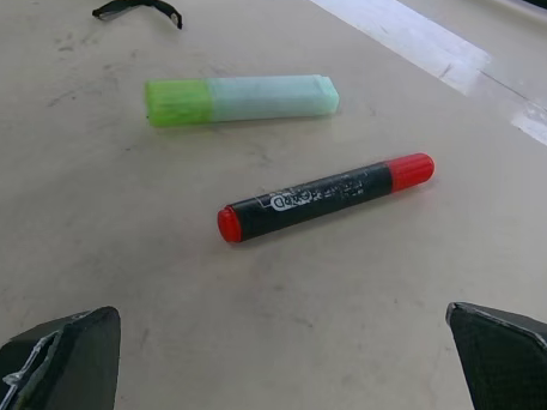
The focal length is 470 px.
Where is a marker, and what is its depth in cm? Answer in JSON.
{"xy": [326, 197], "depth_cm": 20.6}
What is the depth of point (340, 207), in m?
0.212
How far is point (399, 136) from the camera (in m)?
0.244
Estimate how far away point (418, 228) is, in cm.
21.6
